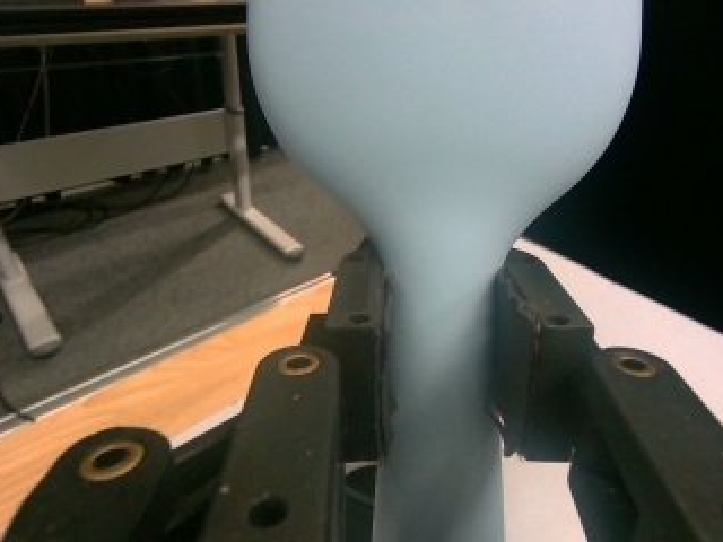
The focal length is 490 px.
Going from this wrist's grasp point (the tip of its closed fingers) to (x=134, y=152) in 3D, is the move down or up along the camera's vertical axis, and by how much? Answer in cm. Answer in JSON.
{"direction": "up", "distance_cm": 37.4}

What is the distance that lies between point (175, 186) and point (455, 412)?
2148mm

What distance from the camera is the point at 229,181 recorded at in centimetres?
212.1

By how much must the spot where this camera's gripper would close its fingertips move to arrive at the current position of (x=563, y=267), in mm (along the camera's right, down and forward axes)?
(220, -12, 446)

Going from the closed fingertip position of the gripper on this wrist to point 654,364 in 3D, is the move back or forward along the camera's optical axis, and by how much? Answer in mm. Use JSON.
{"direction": "back", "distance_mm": 44}

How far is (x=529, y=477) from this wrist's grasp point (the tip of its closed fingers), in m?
0.283

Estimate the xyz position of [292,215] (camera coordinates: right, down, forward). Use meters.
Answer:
(-0.263, -0.214, 1.917)

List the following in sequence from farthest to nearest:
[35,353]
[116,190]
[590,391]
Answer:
[116,190] → [35,353] → [590,391]

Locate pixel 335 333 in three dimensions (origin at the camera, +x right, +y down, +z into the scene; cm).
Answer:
(-0.4, 1.0, 7.7)

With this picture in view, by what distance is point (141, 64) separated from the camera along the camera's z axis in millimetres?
1670

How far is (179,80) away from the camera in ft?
5.853

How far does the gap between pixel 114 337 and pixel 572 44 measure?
4.847ft

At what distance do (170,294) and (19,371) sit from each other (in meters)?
0.411

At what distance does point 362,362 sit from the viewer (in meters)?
0.077

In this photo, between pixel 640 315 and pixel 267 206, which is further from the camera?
pixel 267 206

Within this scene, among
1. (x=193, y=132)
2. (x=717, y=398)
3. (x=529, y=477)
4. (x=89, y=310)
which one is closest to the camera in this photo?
(x=529, y=477)

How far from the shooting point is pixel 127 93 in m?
1.687

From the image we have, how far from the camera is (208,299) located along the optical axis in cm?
149.4

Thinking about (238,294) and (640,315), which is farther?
(238,294)

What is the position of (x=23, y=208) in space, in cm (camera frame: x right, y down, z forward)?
(-121.4, -22.4, 183.2)

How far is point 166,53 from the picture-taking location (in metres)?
1.708

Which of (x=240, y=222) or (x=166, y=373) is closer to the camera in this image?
(x=166, y=373)

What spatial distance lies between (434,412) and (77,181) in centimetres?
166.3

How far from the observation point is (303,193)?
207.3 centimetres

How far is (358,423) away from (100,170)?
65.66 inches

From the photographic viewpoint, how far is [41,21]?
0.818m

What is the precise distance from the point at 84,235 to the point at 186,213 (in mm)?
342
